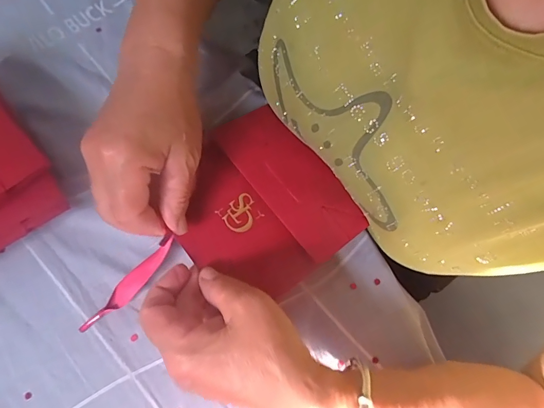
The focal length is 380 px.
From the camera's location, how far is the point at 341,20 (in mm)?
236

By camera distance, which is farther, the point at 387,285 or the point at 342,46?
the point at 387,285

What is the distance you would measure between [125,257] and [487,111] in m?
0.277

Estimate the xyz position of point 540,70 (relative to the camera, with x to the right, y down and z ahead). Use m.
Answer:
(0.124, -0.062, 0.175)

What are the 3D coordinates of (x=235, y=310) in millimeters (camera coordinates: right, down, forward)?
(-21, 61, 217)

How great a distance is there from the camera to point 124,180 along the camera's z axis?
8.99 inches

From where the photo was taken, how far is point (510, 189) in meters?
0.210

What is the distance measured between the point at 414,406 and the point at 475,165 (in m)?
0.144

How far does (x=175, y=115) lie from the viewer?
9.54 inches

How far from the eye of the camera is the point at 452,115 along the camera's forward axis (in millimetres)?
218

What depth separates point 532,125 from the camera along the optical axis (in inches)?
7.48

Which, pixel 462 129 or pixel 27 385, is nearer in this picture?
pixel 462 129

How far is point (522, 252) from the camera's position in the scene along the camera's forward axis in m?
0.225

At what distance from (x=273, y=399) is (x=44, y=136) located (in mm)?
290

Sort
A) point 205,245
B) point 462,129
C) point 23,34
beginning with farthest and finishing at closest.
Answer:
point 23,34 → point 205,245 → point 462,129

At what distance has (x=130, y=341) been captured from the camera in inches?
11.86

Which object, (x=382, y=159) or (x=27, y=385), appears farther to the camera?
(x=27, y=385)

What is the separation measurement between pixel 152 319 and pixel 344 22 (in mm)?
217

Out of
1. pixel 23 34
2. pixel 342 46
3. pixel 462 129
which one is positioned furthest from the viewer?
pixel 23 34

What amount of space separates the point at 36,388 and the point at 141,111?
236mm

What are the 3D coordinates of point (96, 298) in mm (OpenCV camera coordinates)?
(-142, 77, 307)

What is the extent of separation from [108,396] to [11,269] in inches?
5.26

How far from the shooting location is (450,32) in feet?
0.648
